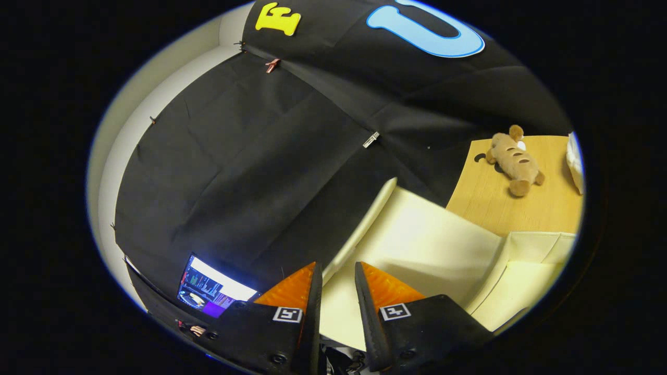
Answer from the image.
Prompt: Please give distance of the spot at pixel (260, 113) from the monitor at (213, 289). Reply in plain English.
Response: The distance from the spot at pixel (260, 113) to the monitor at (213, 289) is 101.3 centimeters.

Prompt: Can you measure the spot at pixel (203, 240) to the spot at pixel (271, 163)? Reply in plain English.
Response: The distance from the spot at pixel (203, 240) to the spot at pixel (271, 163) is 54.9 centimeters.

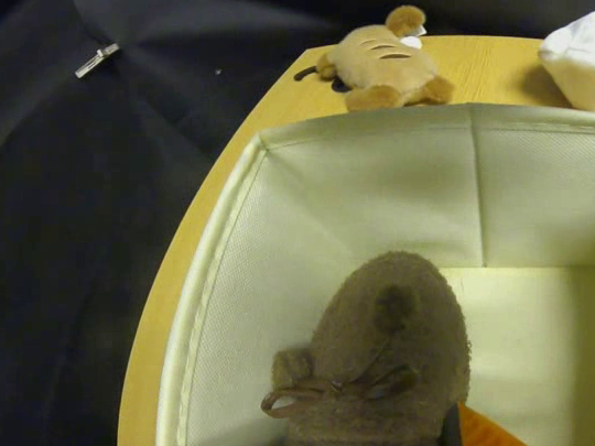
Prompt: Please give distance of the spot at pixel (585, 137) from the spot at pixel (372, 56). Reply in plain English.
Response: The distance from the spot at pixel (585, 137) to the spot at pixel (372, 56) is 32.5 centimeters.

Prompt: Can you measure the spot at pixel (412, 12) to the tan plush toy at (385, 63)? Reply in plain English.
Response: The distance from the spot at pixel (412, 12) to the tan plush toy at (385, 63) is 15.5 centimeters.

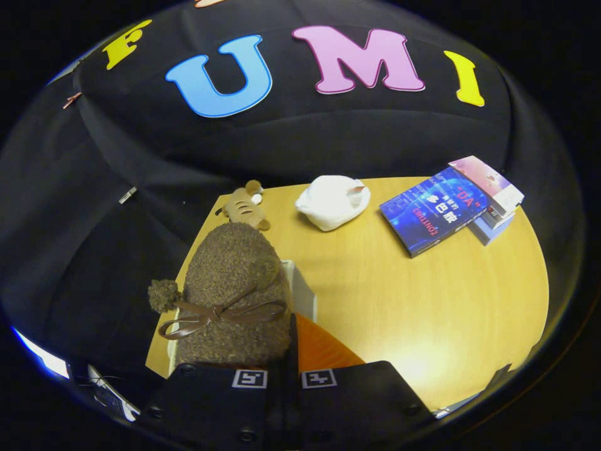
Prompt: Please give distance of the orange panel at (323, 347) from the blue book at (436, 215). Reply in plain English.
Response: The distance from the orange panel at (323, 347) to the blue book at (436, 215) is 44.8 centimeters.

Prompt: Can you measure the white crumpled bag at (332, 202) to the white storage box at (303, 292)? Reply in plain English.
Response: The distance from the white crumpled bag at (332, 202) to the white storage box at (303, 292) is 24.7 centimeters.

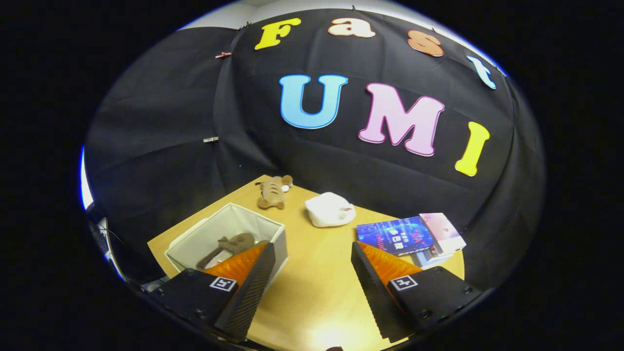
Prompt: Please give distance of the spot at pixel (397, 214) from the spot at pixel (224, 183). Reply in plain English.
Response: The distance from the spot at pixel (397, 214) to the spot at pixel (224, 183) is 116.6 centimeters.

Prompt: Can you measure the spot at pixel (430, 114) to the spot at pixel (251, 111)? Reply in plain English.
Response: The distance from the spot at pixel (430, 114) to the spot at pixel (251, 111) is 96.9 centimeters.

